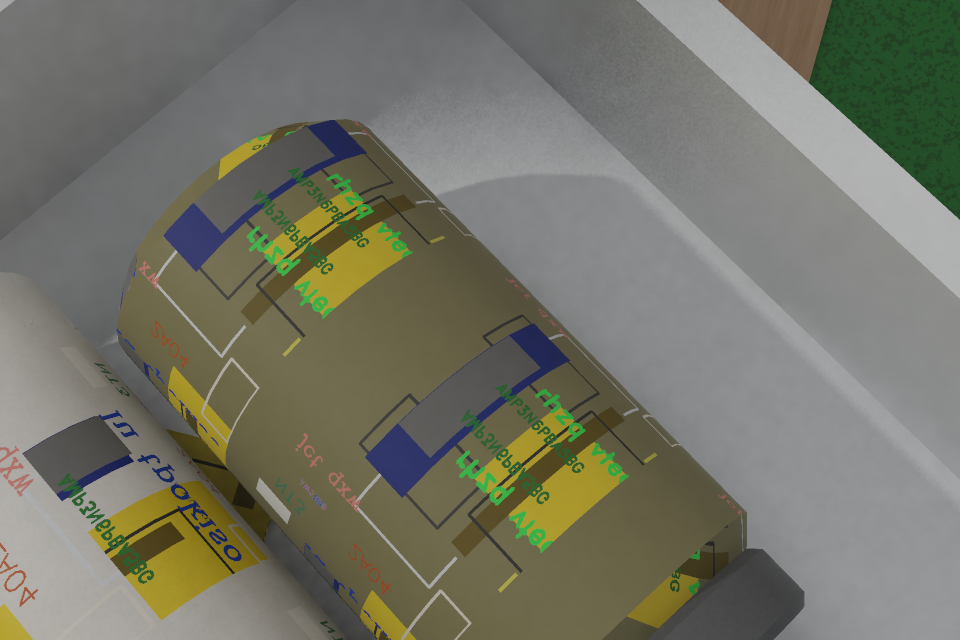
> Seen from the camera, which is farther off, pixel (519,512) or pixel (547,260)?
Pixel (547,260)
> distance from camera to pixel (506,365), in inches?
About 11 inches
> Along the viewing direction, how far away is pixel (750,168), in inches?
About 12 inches
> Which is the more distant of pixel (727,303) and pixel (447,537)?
Pixel (727,303)
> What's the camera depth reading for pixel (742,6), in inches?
About 15 inches
